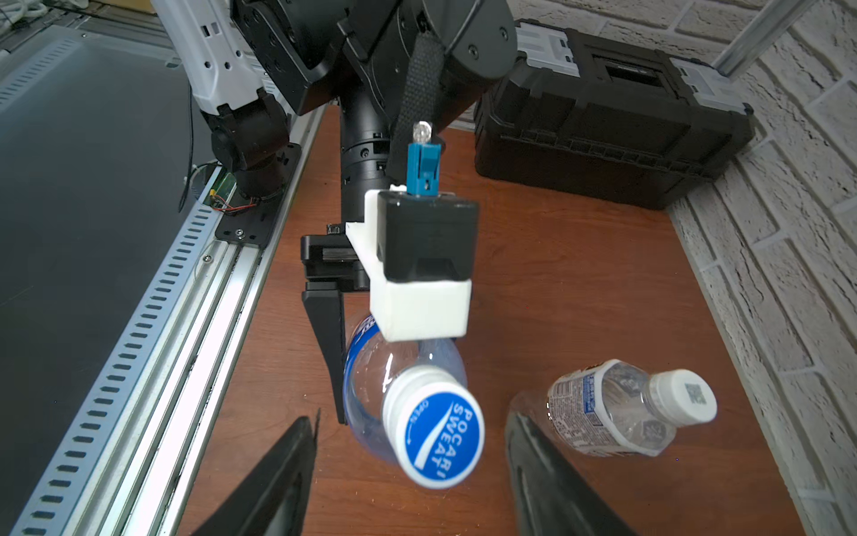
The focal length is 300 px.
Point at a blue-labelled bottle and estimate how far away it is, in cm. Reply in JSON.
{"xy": [412, 408], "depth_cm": 9.7}
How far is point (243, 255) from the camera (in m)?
0.399
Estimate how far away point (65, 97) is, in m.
0.463
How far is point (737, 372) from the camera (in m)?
0.456
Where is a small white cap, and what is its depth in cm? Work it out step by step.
Location: (680, 391)
Endpoints: (652, 402), (712, 392)
Apparent size = √((712 - 652)² + (402 - 392)²) = 61 px
Real size ≈ 4.2 cm
Depth = focal length · real size / apparent size = 300 · 4.2 / 61 = 20.7 cm
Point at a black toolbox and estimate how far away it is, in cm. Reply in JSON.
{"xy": [608, 119], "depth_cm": 44.4}
